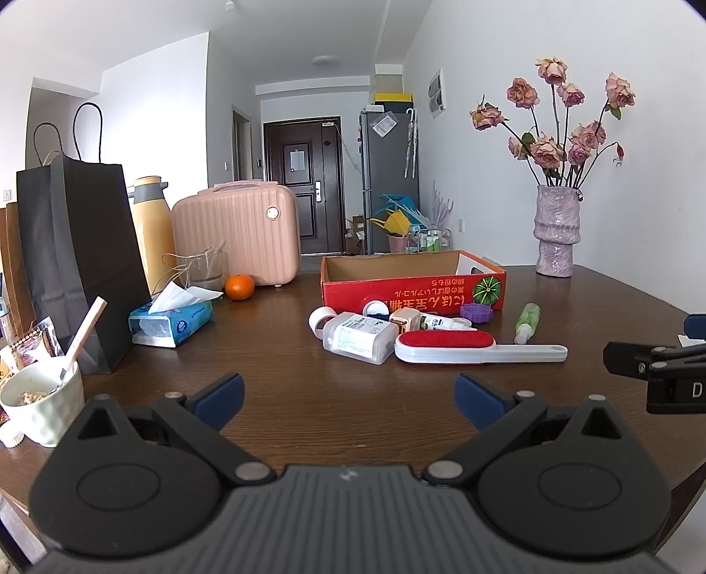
[request] Give the depth of the spot at pixel (283, 28) relative to the camera. Give it in metres. Format: JSON
[reply] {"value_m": 2.48}
[request] which one is more distant the spot at pixel (238, 51) or the spot at pixel (381, 73)
Format: JSON
[reply] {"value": "spot at pixel (381, 73)"}
[request] Less than 1.3 m between the lens and the spot at pixel (329, 284)? Format: JSON
[reply] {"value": true}
[request] Which is the more faraway one, the spot at pixel (230, 74) or the spot at pixel (567, 473)? Format: JSON
[reply] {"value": "spot at pixel (230, 74)"}
[request] Guess how far the spot at pixel (384, 129) is from the lens. Give it in metres. Format: JSON
[reply] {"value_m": 3.07}
